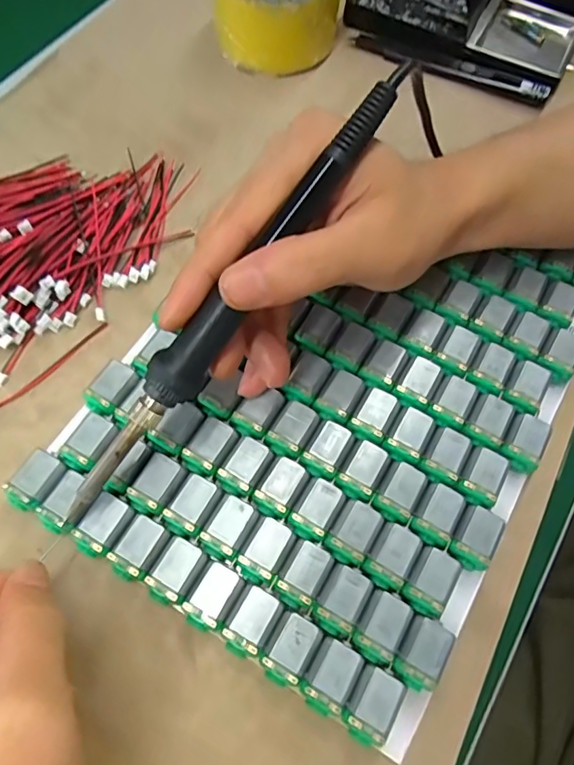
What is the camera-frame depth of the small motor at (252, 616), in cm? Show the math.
Edge pixels: (270, 594), (235, 652)
Actual size across the view ≈ 2.9 cm
Size in pixels = √((270 − 235)² + (652 − 594)²) = 68 px
Focal length ≈ 530 px
Distance = focal length × actual size ÷ size in pixels = 530 × 2.9 ÷ 68 = 22.6 cm
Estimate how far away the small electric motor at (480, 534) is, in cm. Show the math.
Edge pixels: (489, 510), (464, 567)
Actual size across the view ≈ 2.9 cm
Size in pixels = √((489 − 464)² + (567 − 510)²) = 62 px
Distance = focal length × actual size ÷ size in pixels = 530 × 2.9 ÷ 62 = 24.8 cm
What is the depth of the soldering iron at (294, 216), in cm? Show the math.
Edge pixels: (410, 64), (66, 530)
Actual size across the view ≈ 22.7 cm
Size in pixels = √((410 − 66)² + (530 − 64)²) = 579 px
Distance = focal length × actual size ÷ size in pixels = 530 × 22.7 ÷ 579 = 20.8 cm
